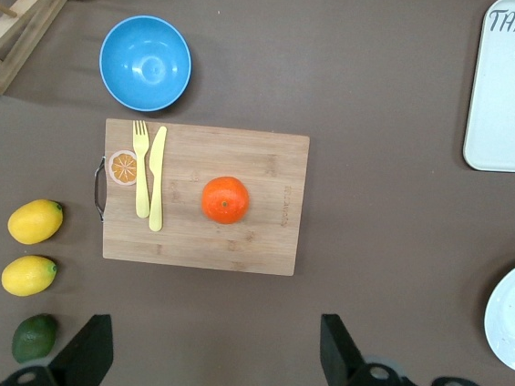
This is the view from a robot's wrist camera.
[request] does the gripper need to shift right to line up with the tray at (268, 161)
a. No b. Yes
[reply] b. Yes
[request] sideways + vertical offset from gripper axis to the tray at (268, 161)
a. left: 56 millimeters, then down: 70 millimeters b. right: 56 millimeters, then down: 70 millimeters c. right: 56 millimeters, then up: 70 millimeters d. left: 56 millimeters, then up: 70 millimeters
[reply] c. right: 56 millimeters, then up: 70 millimeters
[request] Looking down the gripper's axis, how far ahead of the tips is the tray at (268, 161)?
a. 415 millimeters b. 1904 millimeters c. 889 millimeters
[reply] a. 415 millimeters
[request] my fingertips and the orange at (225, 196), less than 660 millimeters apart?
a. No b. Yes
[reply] b. Yes
